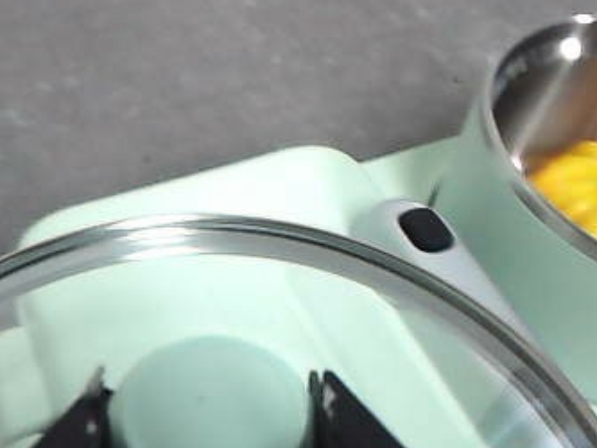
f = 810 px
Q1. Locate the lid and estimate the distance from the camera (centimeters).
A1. x=183, y=407, 11.3cm

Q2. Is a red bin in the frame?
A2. No.

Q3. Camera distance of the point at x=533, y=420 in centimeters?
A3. 17.4cm.

